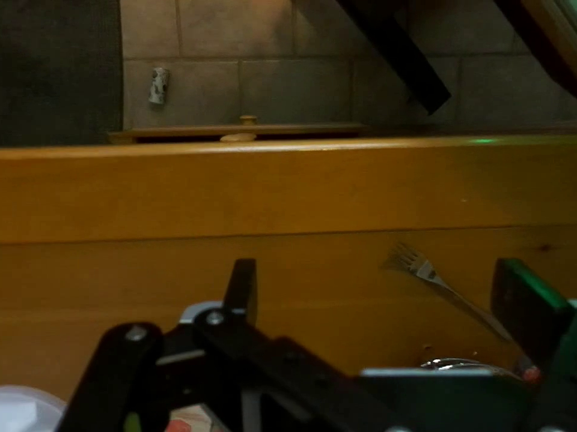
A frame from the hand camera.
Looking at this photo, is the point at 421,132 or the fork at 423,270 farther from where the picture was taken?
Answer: The point at 421,132
